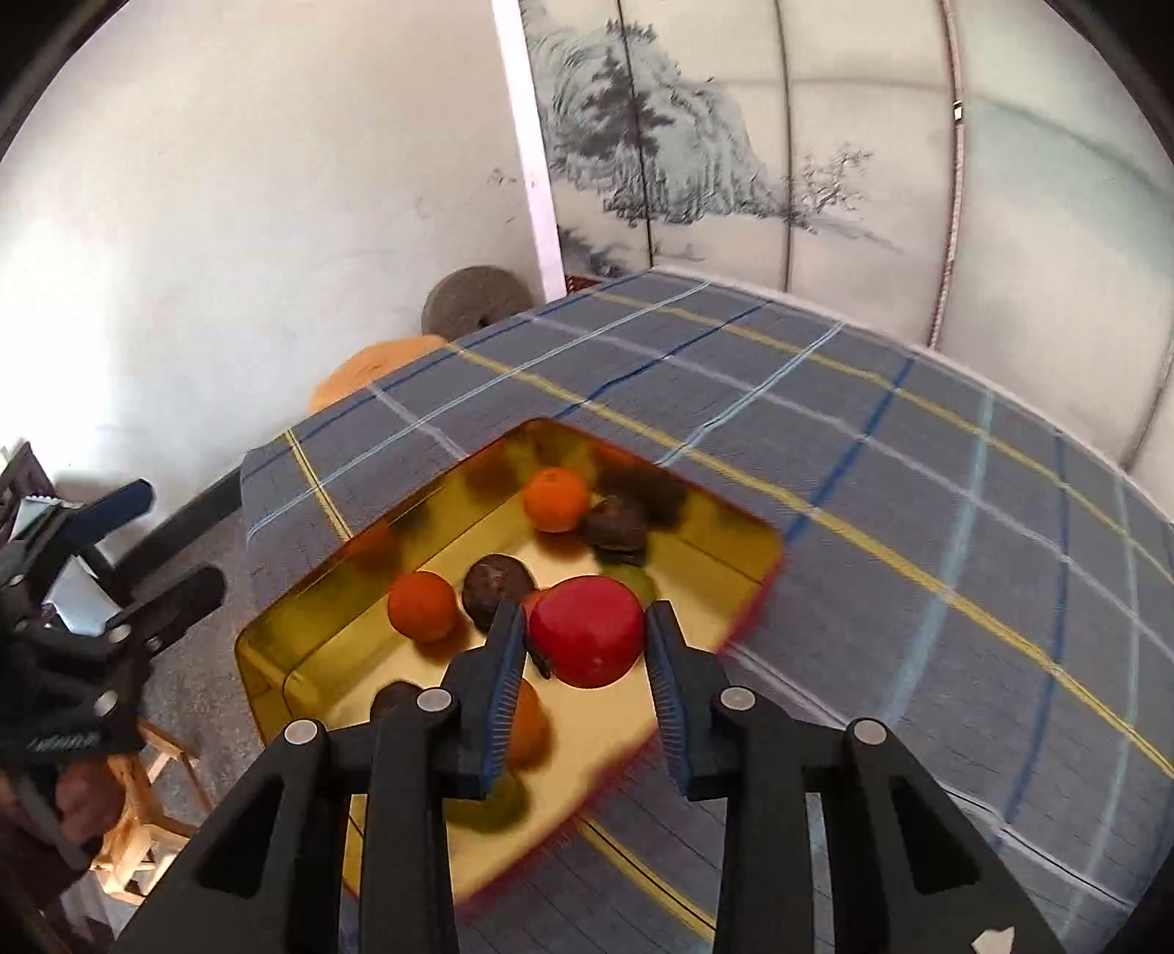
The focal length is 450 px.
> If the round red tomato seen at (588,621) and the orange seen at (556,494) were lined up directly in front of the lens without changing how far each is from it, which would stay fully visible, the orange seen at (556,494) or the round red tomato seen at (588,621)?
the round red tomato
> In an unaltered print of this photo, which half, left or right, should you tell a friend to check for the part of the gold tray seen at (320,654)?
left
